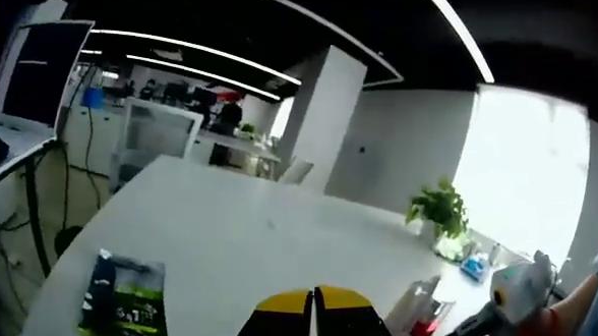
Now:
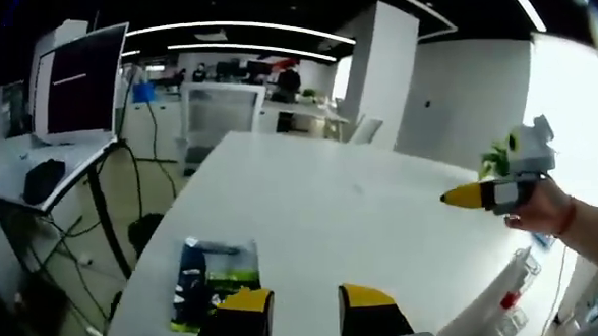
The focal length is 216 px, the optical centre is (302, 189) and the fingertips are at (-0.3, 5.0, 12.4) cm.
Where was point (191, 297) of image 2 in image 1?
[99, 306]
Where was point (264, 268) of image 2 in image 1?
[169, 289]
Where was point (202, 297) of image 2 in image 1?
[109, 307]
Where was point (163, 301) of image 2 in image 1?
[73, 307]
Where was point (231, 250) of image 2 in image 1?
[140, 268]
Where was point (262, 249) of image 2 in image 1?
[170, 272]
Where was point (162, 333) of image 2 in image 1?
out of view
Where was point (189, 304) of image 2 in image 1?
[96, 312]
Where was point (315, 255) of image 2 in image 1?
[222, 281]
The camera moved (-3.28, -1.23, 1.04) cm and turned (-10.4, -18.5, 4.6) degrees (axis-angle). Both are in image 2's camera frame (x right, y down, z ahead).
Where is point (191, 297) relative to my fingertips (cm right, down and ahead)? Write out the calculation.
Match in image 1: (99, 306)
Lens distortion: too large to triangulate
Estimated depth: about 21.9 cm
Right of the camera: about -13.7 cm
Down from the camera: about 13.5 cm
Offset = (right, down, depth) - fingertips = (-13.7, 13.5, 21.9) - (-0.3, 5.0, 12.4) = (-13.4, 8.5, 9.5) cm
Would closing now pinch that exact spot? no
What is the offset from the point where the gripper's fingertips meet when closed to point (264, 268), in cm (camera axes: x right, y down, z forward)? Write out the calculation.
Match in image 1: (169, 289)
Lens distortion: too large to triangulate
Estimated depth: about 29.4 cm
Right of the camera: about -5.4 cm
Down from the camera: about 11.4 cm
Offset = (right, down, depth) - fingertips = (-5.4, 11.4, 29.4) - (-0.3, 5.0, 12.4) = (-5.1, 6.4, 17.0) cm
Would closing now pinch that exact spot? no
